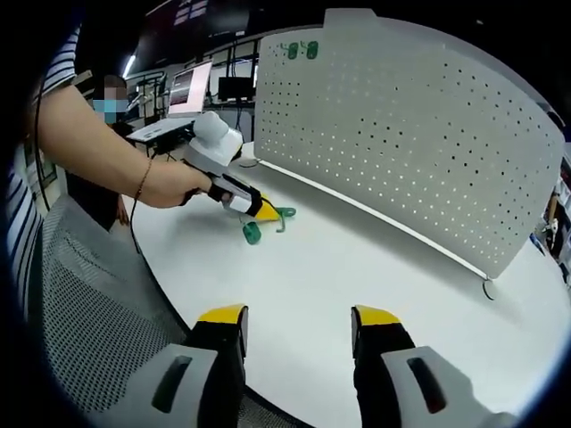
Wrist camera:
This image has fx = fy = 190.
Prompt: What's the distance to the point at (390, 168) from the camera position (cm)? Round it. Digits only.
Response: 31

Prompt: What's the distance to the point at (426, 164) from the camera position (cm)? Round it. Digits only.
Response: 26

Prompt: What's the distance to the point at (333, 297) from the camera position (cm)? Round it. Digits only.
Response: 22

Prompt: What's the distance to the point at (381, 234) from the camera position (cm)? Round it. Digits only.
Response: 33

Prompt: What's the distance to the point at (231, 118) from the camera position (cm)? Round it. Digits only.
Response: 208

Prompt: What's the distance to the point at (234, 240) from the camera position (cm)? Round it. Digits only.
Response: 28

